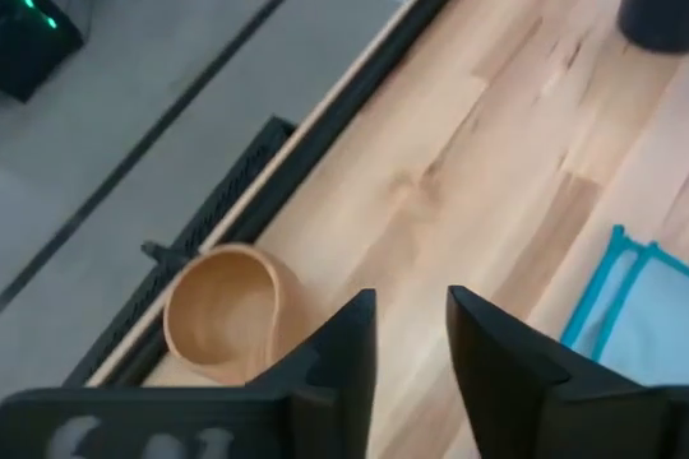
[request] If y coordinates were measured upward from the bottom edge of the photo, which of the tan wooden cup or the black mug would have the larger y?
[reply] the black mug
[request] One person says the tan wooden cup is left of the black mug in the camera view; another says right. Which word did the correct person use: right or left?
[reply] left
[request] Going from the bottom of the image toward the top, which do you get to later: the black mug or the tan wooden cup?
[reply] the black mug
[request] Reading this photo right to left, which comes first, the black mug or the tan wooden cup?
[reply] the black mug
